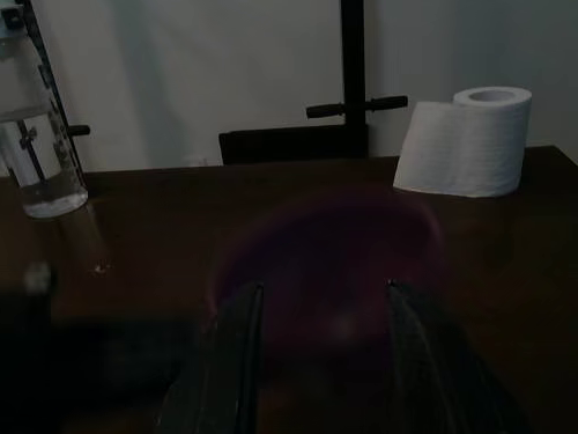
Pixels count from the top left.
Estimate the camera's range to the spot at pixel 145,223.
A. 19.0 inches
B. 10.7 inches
A
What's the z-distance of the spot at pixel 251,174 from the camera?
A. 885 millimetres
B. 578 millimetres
B
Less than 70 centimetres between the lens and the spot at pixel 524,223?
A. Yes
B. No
A
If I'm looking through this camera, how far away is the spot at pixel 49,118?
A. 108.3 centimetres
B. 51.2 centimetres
B
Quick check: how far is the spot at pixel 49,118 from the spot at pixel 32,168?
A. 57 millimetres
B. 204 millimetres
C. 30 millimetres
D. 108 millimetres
A
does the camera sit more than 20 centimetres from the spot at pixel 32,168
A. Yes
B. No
A
